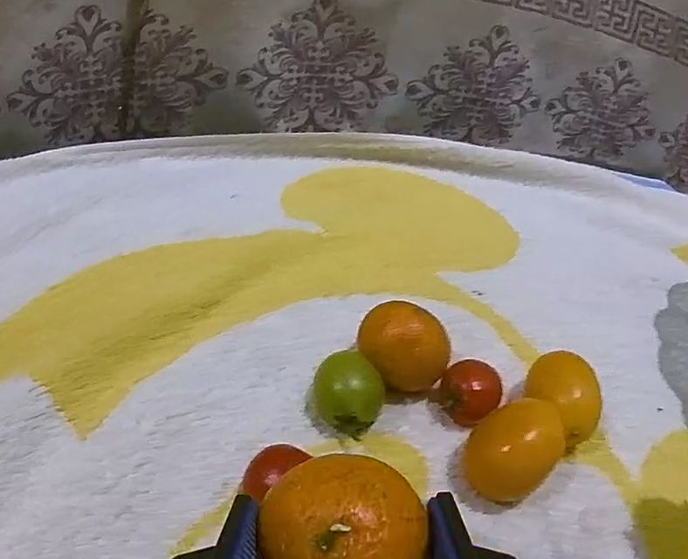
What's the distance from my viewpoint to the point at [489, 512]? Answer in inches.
Roughly 7.2 in.
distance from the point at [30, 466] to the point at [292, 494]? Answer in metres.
Roughly 0.120 m.
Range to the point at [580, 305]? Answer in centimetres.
Roughly 29.5 cm.
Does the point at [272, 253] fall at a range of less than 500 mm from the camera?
Yes.
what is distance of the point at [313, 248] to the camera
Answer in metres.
Roughly 0.294 m.
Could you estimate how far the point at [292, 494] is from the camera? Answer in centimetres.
Roughly 10.3 cm.
